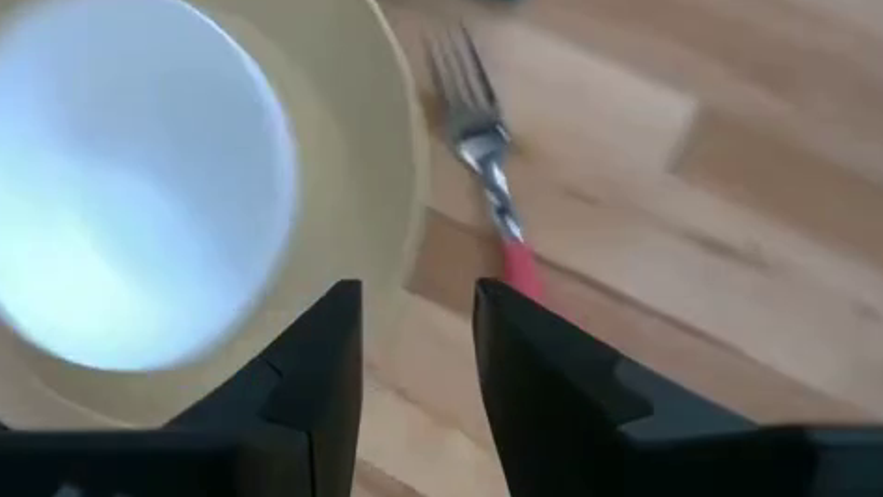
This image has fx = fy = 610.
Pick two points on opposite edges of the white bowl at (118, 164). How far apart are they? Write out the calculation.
True size ≈ 15.9 cm
Opposite edges: (18, 331), (212, 22)
Apparent size = √((212 − 18)² + (331 − 22)²) = 365 px
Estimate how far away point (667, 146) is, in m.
0.27
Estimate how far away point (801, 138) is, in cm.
25.7
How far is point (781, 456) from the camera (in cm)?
3.9
